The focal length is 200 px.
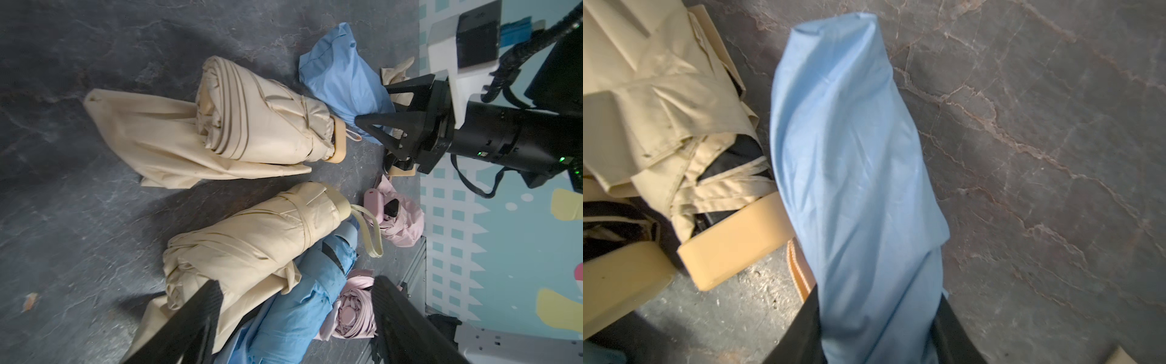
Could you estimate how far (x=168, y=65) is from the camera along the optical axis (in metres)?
0.146

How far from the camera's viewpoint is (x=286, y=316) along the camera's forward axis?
0.196 metres

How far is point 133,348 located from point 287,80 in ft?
0.778

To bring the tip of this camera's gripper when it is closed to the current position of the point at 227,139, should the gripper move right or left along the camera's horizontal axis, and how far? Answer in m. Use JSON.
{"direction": "left", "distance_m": 0.043}

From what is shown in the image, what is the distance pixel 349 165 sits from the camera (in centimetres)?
32.6

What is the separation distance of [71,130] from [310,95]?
209 mm

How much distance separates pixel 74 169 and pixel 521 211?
2.631 ft

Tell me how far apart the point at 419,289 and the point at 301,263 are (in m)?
0.638

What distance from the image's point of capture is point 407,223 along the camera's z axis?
379 mm

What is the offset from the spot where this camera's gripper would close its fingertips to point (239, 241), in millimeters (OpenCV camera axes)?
(-39, -8, 49)

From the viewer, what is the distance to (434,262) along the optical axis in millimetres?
692

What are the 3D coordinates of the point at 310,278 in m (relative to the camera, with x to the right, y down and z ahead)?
(0.017, 0.100, 0.215)

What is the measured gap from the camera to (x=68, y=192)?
11.6cm

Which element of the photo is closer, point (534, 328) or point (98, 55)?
point (98, 55)

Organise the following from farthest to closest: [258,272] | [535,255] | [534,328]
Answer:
[534,328] > [535,255] > [258,272]

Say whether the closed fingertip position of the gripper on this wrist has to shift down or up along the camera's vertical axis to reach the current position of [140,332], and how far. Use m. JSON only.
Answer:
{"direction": "down", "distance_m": 0.042}

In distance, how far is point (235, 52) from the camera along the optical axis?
7.11 inches

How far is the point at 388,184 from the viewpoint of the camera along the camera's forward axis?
0.405m

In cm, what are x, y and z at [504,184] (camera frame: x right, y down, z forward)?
(53.5, 1.9, 51.5)

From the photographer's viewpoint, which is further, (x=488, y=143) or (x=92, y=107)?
(x=488, y=143)

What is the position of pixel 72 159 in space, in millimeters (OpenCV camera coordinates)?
(-127, -9, 116)

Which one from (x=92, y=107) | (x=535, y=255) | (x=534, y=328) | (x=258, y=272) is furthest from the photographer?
(x=534, y=328)

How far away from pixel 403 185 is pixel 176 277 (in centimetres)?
51.3

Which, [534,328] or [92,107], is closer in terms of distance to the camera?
[92,107]

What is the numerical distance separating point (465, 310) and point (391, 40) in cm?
80.4

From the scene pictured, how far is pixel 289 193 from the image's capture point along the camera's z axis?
0.637 ft

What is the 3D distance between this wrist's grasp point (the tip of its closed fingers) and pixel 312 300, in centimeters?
12.9
